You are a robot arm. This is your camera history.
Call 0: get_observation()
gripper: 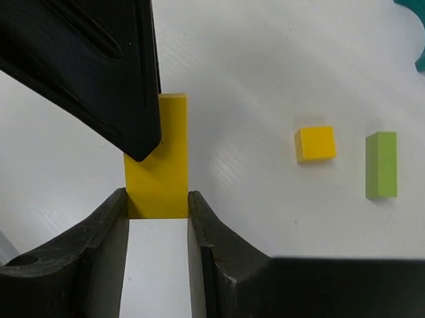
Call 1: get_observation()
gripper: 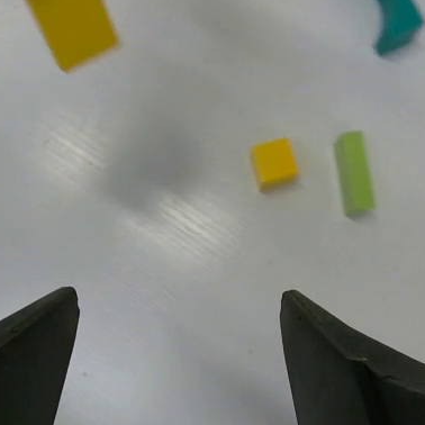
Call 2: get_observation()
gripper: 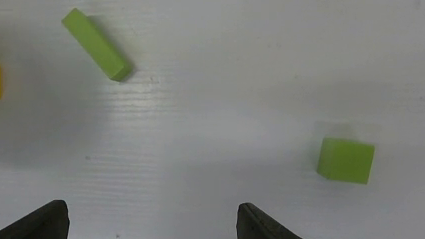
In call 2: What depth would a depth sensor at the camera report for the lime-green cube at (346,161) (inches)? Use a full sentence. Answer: The camera depth at the lime-green cube at (346,161) is 9.7 in.
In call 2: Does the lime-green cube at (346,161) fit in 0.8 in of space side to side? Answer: nope
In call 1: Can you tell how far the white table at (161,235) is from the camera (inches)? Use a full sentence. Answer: The distance between the lens and the white table at (161,235) is 12.2 in.
